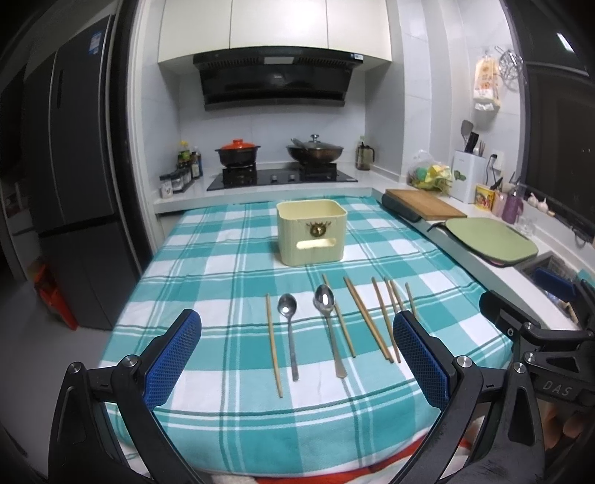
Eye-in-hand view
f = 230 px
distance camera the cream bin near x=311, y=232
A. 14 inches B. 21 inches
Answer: B.
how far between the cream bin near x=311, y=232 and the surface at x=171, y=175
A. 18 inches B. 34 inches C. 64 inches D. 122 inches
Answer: B.
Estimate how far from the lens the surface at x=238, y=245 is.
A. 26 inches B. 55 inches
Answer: A.
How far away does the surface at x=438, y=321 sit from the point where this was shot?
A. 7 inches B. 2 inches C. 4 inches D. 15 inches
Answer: D.
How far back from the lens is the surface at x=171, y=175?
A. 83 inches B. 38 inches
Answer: B.
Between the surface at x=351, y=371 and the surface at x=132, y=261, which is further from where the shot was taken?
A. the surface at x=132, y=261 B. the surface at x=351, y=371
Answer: A.
